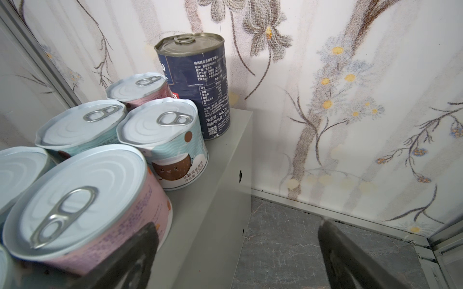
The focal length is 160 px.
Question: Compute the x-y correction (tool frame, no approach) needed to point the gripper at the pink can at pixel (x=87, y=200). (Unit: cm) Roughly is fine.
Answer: Left: 9 cm; up: 1 cm.

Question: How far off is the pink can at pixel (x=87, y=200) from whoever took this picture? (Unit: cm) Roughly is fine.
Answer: 10 cm.

